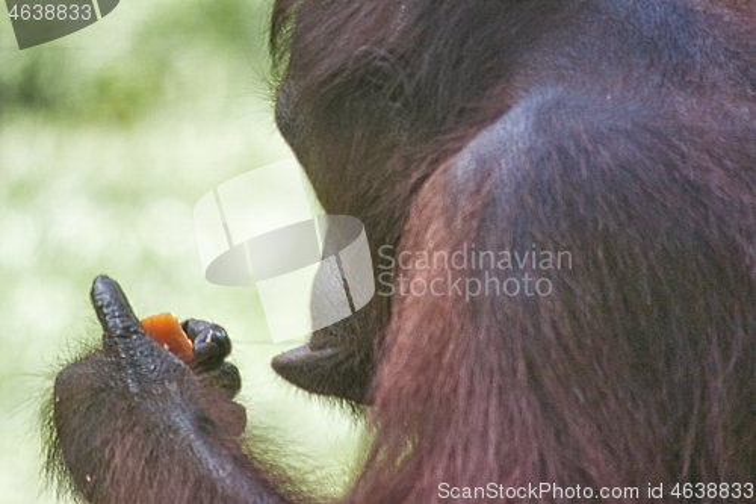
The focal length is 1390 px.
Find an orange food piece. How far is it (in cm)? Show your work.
Pixel: (170, 335)
Endpoints: (148, 317), (192, 357)
Size in pixels = sqrt((192 - 148)**2 + (357 - 317)**2) = 59 px
Physical size ~ 4.0 cm
Depth = focal length * physical size / size in pixels = 1390 * 4.0 / 59 = 94.2 cm
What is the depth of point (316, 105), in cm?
85.4
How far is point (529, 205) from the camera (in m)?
0.720
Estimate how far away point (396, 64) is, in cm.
81.0
